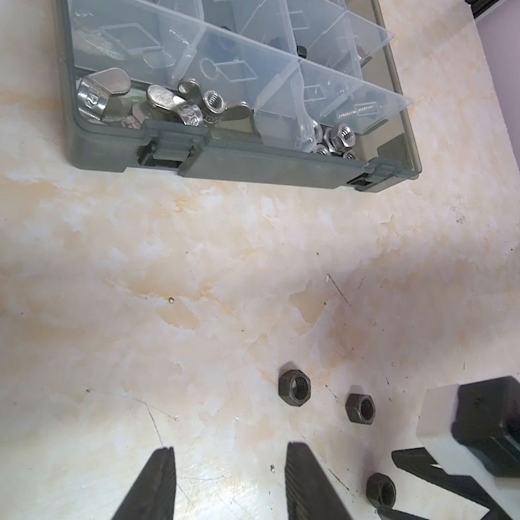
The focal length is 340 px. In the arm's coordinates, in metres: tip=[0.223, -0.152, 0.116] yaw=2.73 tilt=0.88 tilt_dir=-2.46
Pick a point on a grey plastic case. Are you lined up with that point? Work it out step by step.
Grey plastic case: pixel (262, 167)
Spot straight below the gripper: (126, 427)
Error right in the picture: about 0.070 m
Error up in the picture: about 0.154 m
Picture right, in the arm's axes = (cos(yaw), sin(yaw)) = (cos(2.73), sin(2.73)) = (-0.916, 0.400)
Picture up, in the arm's axes = (-sin(yaw), cos(yaw)) = (-0.400, -0.916)
Move = error right * picture right + error up * picture up = 0.070 * (-0.916, 0.400) + 0.154 * (-0.400, -0.916) = (-0.126, -0.113) m
New position = tip + move = (0.223, -0.152) + (-0.126, -0.113) = (0.097, -0.265) m
Length of the move = sqrt((-0.126)^2 + (-0.113)^2) = 0.169 m
Lined up (within 0.02 m)? 0.169 >= 0.02, so no
